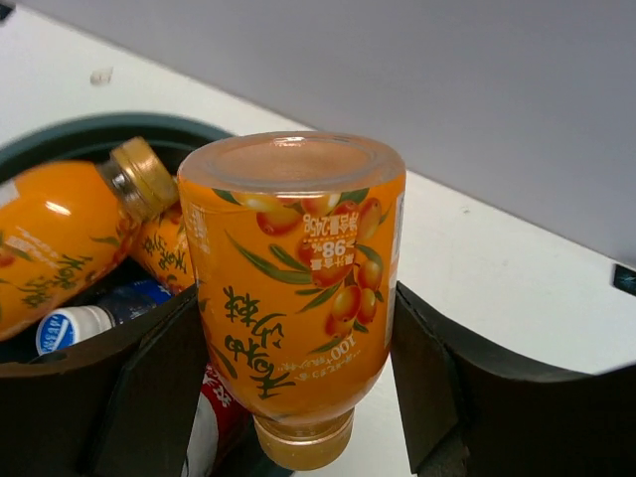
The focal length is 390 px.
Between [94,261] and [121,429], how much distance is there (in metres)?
0.14

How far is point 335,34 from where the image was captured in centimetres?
36.2

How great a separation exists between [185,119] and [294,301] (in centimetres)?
17.6

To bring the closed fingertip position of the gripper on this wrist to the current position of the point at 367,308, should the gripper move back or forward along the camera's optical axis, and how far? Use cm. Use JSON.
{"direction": "back", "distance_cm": 4.7}

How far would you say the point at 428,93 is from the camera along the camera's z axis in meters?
0.38

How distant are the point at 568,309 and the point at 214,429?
46.2 cm

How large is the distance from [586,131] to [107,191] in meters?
0.39

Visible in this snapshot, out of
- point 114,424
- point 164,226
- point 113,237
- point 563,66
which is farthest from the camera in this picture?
point 563,66

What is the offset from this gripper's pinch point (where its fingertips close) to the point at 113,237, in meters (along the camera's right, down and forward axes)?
(-0.098, -0.020, 0.047)

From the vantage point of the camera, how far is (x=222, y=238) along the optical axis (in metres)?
0.09

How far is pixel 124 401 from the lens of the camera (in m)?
0.08

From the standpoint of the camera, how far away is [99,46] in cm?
51.5

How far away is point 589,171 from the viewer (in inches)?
15.30

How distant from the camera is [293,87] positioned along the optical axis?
45.4 cm

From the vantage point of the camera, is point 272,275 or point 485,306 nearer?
point 272,275

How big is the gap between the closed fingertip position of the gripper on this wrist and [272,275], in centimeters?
6.0

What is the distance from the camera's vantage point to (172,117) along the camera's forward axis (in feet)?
0.75

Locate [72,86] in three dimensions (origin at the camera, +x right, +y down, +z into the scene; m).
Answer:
(-0.317, -0.202, 0.494)

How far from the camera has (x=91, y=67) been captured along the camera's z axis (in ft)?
1.66

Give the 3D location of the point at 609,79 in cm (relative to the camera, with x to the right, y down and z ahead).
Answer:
(22.7, -12.8, 29.9)

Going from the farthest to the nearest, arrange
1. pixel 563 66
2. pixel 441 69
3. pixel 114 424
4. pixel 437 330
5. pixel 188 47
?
pixel 188 47 > pixel 441 69 > pixel 563 66 > pixel 437 330 > pixel 114 424

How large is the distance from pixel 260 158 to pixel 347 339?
5.4cm

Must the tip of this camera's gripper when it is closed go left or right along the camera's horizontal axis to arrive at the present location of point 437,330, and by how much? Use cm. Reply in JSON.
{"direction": "right", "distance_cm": 3.5}

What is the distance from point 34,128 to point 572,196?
0.64m

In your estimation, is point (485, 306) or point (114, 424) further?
point (485, 306)

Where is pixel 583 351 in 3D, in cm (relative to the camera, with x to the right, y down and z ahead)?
(32.3, 13.0, 46.7)

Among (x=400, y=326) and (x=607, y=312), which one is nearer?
(x=400, y=326)
